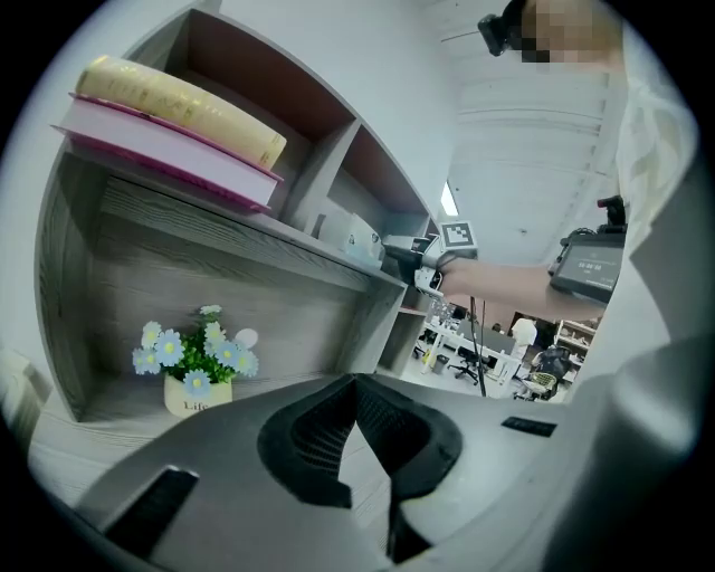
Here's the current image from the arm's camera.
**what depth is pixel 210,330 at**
The distance between the lens and pixel 210,330 is 19.3 centimeters.

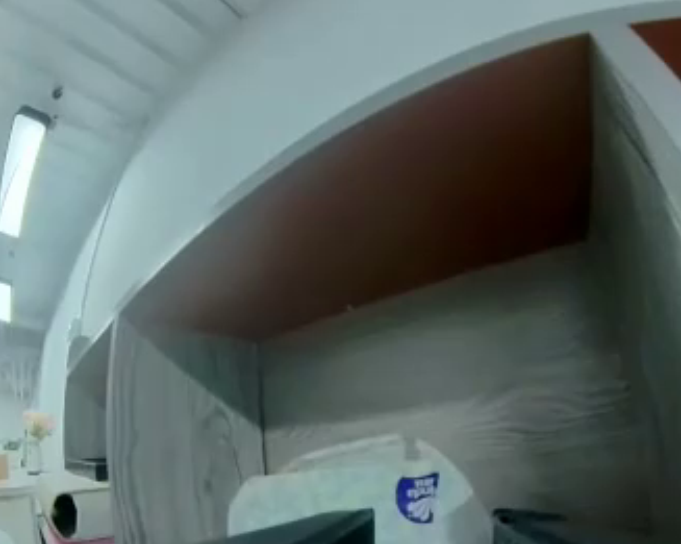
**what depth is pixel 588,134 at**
The distance between the lens and pixel 588,134 is 9.9 centimeters.

